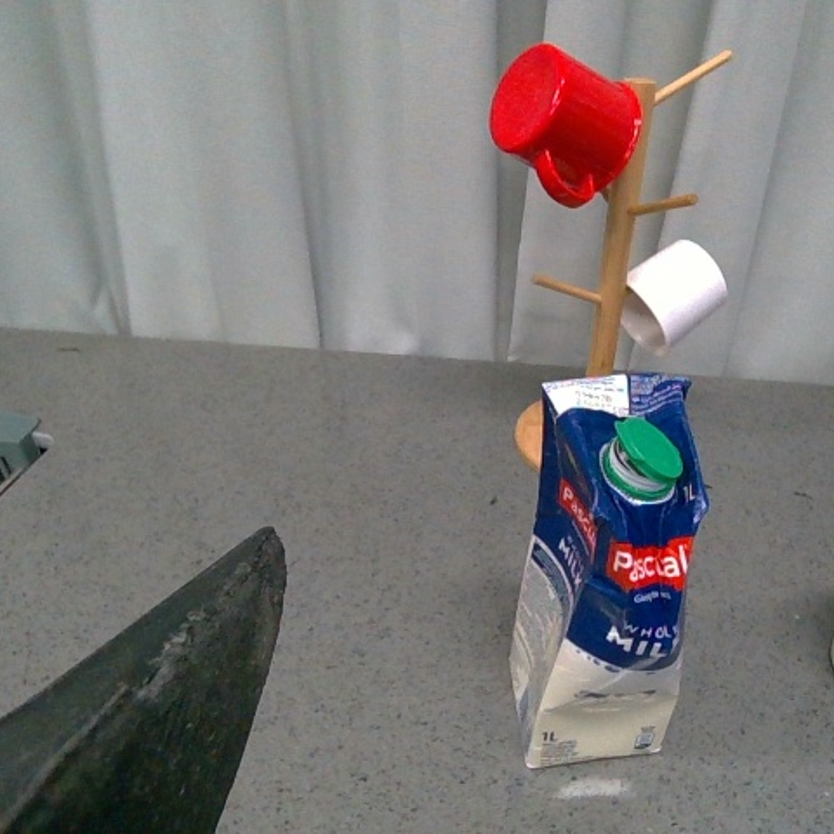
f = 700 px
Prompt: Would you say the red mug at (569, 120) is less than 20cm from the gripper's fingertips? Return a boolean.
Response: False

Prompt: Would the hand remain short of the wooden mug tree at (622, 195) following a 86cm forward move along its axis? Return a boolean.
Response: False

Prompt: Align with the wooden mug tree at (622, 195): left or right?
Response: Right.

